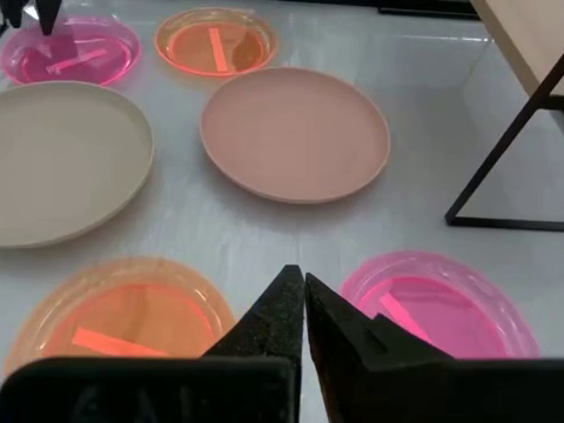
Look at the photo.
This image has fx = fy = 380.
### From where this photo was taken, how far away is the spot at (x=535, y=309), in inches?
About 12.8 inches from the camera.

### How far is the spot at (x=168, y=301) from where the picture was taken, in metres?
Around 0.287 metres.

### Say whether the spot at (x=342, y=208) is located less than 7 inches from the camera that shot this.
No.

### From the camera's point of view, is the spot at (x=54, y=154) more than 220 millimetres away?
Yes.

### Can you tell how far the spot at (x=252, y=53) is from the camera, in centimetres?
It's 49.2 centimetres away.

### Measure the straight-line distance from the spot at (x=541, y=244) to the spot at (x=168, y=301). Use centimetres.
Straight line: 33.8 centimetres.

